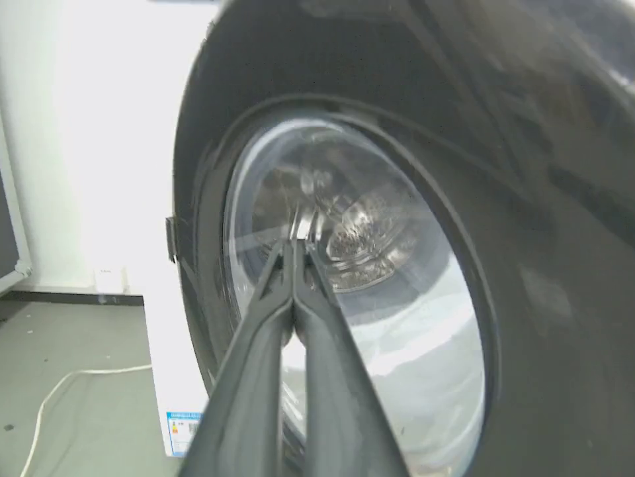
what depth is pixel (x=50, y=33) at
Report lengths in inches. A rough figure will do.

31 in

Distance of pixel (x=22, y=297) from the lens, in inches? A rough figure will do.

42 in

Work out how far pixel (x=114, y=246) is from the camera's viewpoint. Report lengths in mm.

1012 mm

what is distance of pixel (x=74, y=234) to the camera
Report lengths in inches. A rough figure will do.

39 in

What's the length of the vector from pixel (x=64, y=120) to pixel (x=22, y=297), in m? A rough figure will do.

0.66 m

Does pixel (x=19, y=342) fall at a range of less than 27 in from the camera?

no

